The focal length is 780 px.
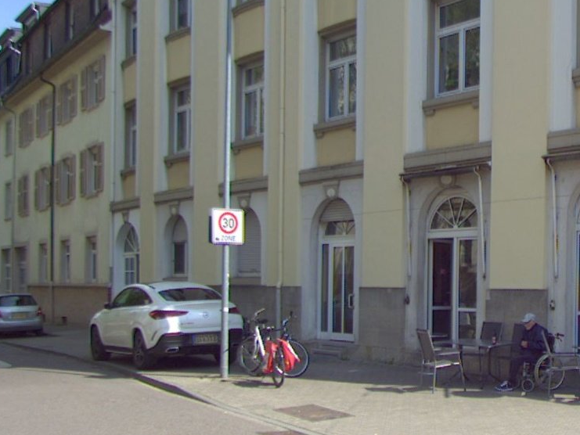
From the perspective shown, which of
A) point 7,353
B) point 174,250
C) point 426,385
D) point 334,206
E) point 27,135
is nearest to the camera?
point 426,385

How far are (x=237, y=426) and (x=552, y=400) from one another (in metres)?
4.50

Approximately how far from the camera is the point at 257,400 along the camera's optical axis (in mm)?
11924

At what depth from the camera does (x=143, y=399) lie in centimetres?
1216

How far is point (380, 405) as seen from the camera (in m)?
10.9

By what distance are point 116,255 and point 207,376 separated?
14.5 metres

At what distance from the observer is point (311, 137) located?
61.9ft

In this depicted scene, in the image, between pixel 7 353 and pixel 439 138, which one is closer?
pixel 439 138

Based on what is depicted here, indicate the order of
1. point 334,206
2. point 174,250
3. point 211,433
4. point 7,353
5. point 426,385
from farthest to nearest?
point 174,250 > point 7,353 > point 334,206 > point 426,385 > point 211,433

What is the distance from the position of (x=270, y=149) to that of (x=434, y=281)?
5.15 metres

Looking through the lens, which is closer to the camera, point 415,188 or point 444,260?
point 415,188

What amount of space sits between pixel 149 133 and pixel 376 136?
1030 centimetres

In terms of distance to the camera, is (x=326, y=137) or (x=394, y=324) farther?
(x=326, y=137)

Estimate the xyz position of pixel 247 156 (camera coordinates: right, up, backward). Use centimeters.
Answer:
(-102, 151, -2119)

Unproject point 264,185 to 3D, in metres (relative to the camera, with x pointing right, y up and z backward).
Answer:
(-0.59, 0.77, -20.14)

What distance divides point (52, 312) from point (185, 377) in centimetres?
2164

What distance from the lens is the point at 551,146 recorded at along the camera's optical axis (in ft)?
43.4

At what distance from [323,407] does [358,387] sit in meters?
1.71

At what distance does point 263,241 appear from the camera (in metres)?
20.1

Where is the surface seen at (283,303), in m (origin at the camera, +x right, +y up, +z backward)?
(-0.12, -2.01, -19.08)

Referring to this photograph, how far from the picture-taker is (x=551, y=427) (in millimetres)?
8623

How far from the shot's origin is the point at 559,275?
509 inches

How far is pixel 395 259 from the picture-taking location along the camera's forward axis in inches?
635
